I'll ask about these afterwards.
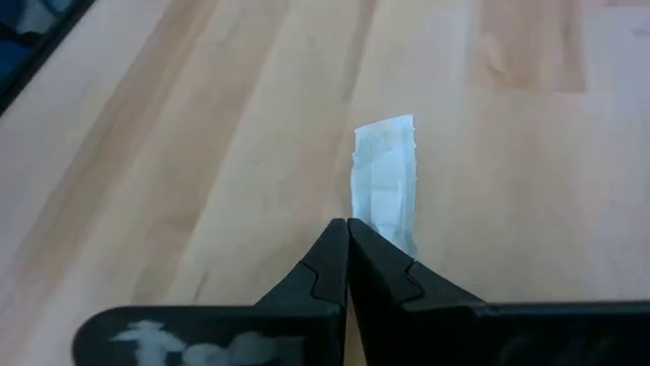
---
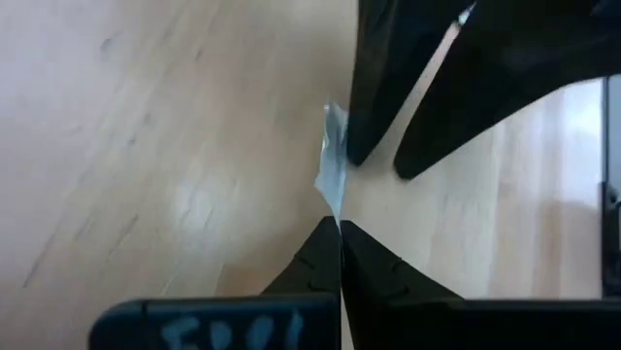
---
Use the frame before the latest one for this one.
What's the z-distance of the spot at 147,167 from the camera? roughly 10.1 cm
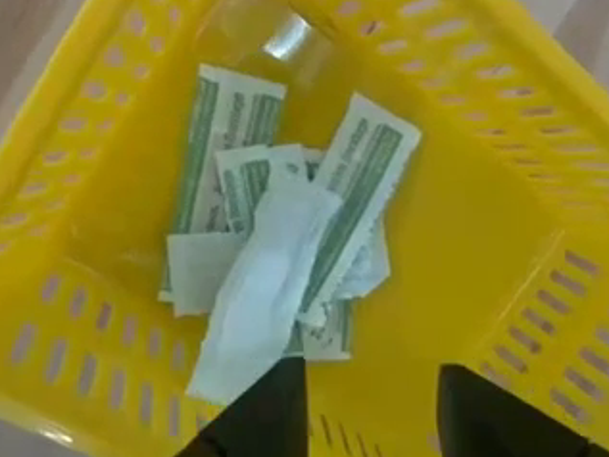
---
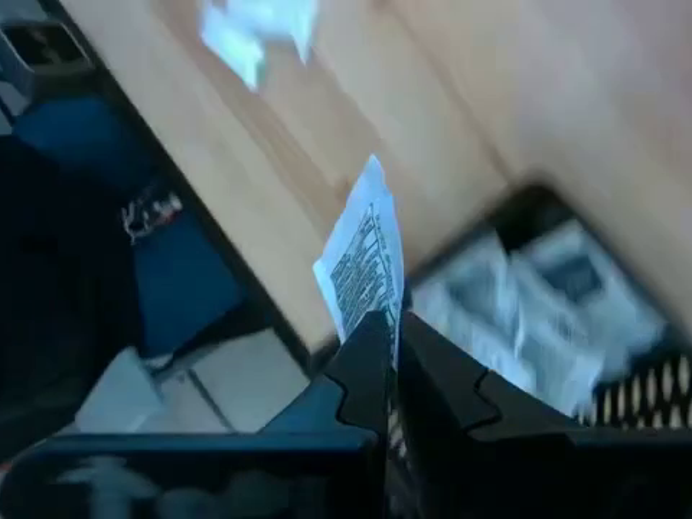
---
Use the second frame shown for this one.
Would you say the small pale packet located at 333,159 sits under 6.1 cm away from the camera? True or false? false
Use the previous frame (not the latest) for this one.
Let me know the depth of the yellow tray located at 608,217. roughly 16.4 cm
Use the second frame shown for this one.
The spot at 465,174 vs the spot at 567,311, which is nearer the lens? the spot at 567,311
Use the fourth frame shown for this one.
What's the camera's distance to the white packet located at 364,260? roughly 12.5 cm
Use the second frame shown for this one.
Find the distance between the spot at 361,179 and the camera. roughly 12.1 cm
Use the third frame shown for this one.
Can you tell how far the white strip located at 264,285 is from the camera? roughly 15.5 cm
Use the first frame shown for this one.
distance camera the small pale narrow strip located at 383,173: roughly 9.1 cm
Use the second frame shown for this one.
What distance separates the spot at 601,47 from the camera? roughly 7.5 cm
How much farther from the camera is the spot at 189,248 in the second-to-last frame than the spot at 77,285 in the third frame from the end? 8.6 cm
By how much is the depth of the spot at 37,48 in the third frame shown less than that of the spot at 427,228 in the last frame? 9.3 cm
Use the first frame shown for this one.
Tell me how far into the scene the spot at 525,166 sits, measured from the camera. roughly 8.5 cm
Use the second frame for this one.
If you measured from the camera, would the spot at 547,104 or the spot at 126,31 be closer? the spot at 126,31
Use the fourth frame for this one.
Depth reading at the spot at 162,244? roughly 72.5 cm
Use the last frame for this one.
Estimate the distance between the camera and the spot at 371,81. roughly 22.9 cm
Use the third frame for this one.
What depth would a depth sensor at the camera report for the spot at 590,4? roughly 17.6 cm
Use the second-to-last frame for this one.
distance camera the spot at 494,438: roughly 7.7 cm
